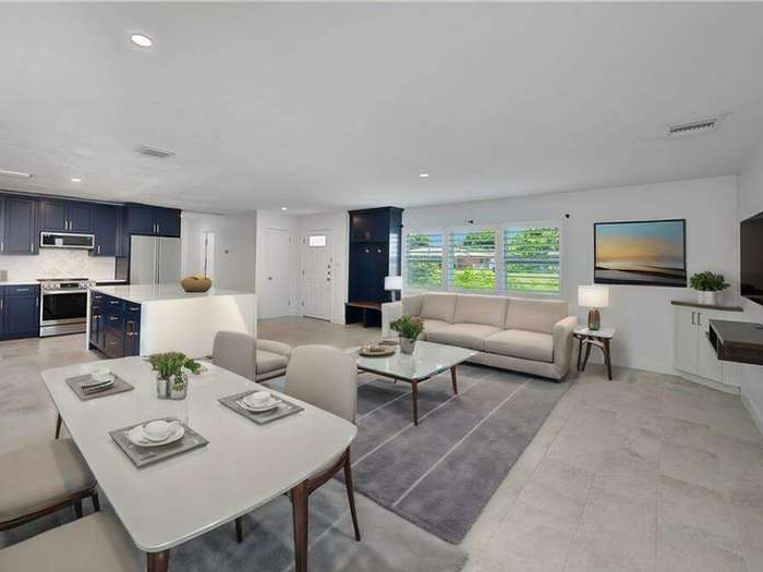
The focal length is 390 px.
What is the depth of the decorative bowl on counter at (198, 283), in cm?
486.3
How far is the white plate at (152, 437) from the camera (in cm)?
144.5
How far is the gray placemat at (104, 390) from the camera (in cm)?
203.9
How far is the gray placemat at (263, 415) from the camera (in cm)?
175.9
